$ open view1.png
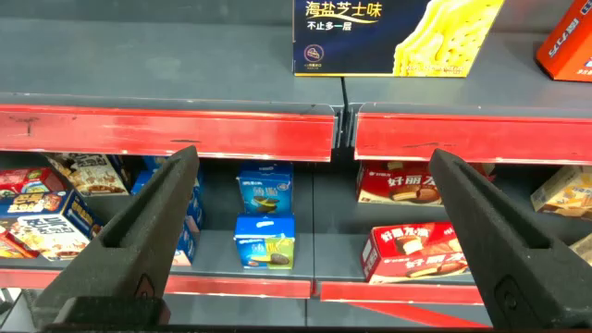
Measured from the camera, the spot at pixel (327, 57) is 23.6 cm away.
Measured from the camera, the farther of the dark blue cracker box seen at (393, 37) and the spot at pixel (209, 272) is the spot at pixel (209, 272).
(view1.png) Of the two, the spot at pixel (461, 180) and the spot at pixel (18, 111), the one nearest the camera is the spot at pixel (461, 180).
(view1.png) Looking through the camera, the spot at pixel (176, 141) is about 24.2 cm away.
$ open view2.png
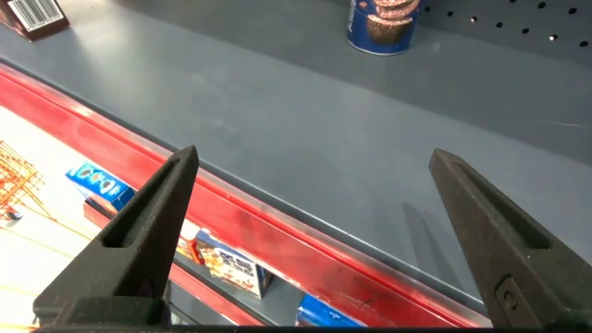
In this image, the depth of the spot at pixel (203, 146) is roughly 20.1 cm.
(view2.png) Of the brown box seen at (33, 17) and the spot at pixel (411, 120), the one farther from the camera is the brown box seen at (33, 17).
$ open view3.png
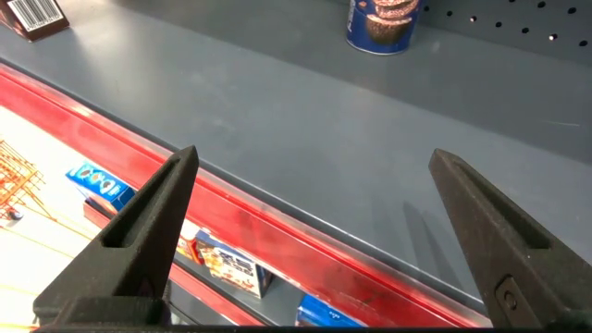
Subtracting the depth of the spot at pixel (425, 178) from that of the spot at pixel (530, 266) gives -11.5 cm.
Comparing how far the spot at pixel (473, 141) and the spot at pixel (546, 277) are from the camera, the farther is the spot at pixel (473, 141).
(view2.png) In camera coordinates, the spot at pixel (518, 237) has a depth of 8.2 cm.
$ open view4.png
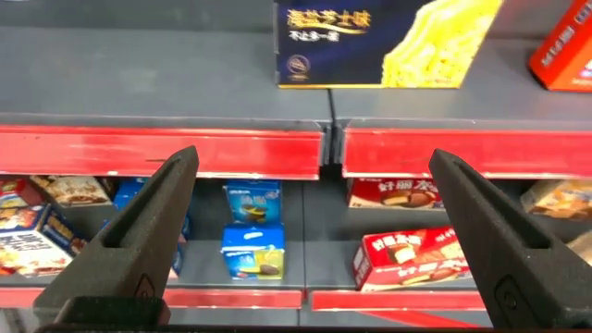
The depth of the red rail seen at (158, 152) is 22.0 cm.
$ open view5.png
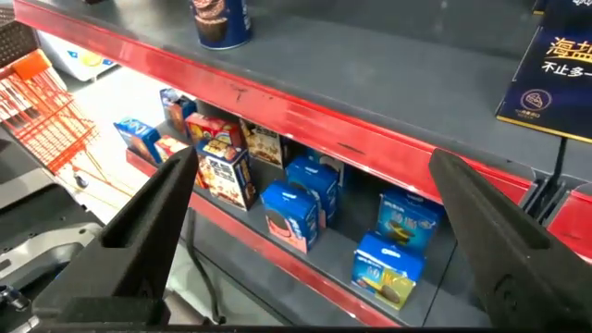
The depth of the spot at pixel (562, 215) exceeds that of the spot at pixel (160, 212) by 8.9 cm.
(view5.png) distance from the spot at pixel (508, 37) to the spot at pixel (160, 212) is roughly 32.2 cm
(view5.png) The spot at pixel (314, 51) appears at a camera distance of 30.0 cm.
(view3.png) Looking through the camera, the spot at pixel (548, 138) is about 21.5 cm away.
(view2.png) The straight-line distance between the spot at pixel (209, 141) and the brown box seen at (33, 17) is 23.6 cm.
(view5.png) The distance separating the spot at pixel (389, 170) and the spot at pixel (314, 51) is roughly 14.6 cm.
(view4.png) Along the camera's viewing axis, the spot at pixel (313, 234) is 54.9 cm out.
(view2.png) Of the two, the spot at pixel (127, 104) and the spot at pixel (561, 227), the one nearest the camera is the spot at pixel (561, 227).
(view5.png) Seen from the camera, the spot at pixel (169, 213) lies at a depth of 9.4 cm.
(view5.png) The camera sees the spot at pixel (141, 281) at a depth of 7.6 cm.
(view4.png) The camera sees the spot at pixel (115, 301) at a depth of 6.1 cm.
